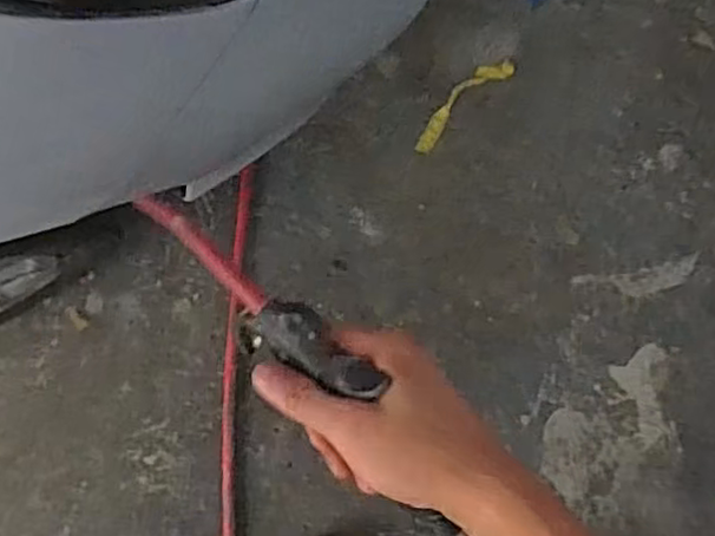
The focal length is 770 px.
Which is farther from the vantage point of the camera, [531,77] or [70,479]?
[531,77]

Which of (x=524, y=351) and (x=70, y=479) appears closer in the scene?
(x=70, y=479)

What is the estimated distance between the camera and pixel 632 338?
3.739 feet

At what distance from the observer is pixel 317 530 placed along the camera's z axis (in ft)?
3.46

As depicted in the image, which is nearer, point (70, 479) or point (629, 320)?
point (70, 479)

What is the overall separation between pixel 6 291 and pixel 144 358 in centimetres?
24.8

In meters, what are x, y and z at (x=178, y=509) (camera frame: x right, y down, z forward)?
(-0.237, 0.318, 1.011)

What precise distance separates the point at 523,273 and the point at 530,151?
17.3cm

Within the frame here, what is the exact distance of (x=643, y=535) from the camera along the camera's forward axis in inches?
45.14

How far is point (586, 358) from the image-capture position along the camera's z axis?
3.688 ft

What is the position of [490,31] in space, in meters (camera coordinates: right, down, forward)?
(0.189, -0.344, 1.136)

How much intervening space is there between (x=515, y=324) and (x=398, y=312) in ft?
0.55

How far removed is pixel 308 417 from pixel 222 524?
2.309 ft

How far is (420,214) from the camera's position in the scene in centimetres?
110.3

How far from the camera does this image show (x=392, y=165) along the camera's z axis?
109.8 cm

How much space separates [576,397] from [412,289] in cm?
27.0

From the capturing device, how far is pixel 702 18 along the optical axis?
1.20 m

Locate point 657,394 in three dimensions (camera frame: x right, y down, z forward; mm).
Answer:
(415, 176, 1143)

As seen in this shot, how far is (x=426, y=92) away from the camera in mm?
1096

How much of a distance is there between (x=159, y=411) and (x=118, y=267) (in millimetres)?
199

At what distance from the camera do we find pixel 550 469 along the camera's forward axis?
43.57 inches
